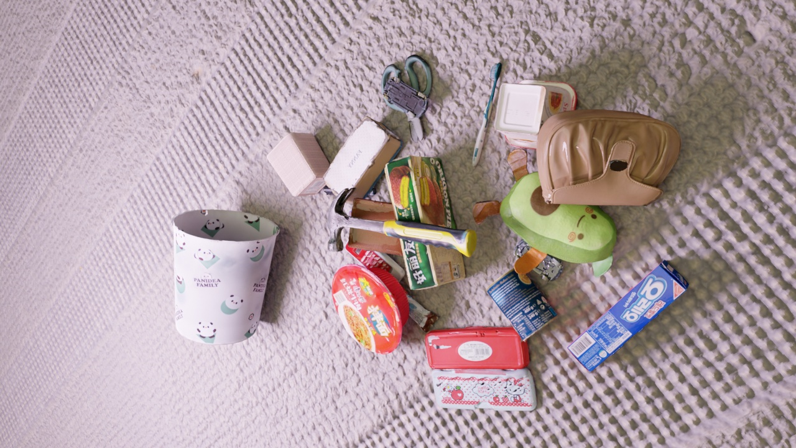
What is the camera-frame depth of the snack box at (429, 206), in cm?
105.9
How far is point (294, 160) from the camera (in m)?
1.182
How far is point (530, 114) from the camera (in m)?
0.883
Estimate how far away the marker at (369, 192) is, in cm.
120.8
